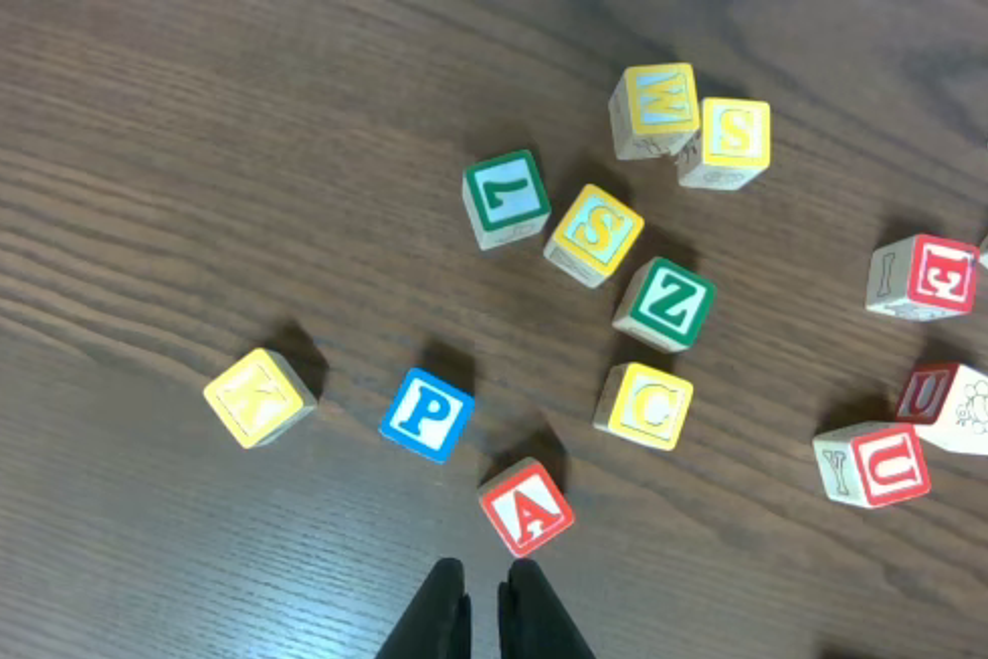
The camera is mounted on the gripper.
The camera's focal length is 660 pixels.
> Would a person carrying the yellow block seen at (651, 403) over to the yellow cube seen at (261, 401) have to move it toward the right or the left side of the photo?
left
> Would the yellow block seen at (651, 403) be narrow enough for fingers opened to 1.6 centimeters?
no
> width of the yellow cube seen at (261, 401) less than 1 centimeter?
no
